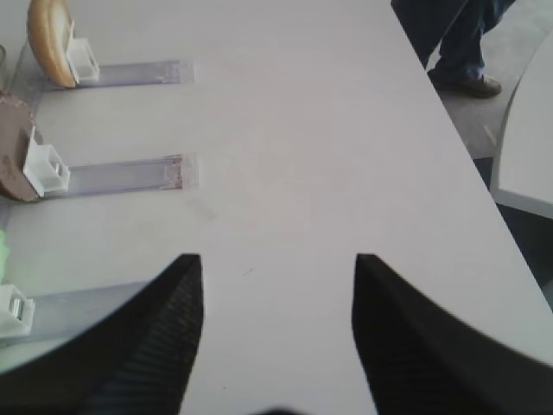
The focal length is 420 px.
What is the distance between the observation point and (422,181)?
16.12 inches

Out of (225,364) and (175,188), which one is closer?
(225,364)

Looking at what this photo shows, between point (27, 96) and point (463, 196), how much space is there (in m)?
0.456

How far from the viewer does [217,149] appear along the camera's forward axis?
16.61 inches

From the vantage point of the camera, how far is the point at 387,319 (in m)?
0.091

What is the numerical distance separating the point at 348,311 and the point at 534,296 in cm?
15.3

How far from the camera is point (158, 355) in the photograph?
0.266 feet

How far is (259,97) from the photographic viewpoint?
47.0cm

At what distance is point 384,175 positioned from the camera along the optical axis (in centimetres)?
41.2

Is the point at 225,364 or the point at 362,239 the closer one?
the point at 225,364

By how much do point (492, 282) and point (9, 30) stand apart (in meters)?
0.595

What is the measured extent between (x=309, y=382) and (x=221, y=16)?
458mm

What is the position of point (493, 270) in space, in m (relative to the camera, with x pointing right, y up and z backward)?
(0.180, -0.064, -0.357)

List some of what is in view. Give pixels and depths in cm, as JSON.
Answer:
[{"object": "racked patty", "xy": [10, 159], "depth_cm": 32.7}]

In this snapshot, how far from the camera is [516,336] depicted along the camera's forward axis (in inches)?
12.77

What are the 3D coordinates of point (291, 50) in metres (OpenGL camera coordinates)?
(0.015, 0.177, -0.522)

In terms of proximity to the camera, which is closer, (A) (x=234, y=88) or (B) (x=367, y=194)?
(B) (x=367, y=194)

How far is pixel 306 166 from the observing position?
41.5 centimetres
